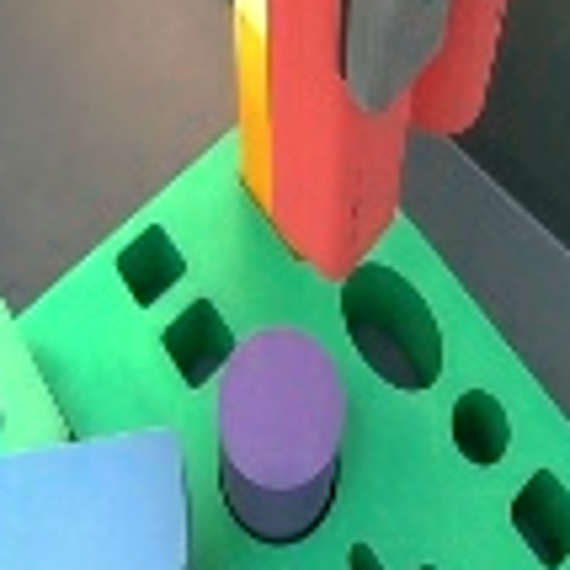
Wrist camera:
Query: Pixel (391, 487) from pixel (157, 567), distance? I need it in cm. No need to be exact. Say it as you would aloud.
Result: Fourteen centimetres.
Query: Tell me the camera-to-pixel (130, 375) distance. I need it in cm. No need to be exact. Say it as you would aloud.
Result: Thirty-eight centimetres.
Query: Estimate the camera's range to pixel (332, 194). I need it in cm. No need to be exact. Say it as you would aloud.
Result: Eighteen centimetres.
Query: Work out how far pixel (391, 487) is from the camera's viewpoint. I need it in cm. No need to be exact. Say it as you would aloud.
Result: Thirty-seven centimetres.
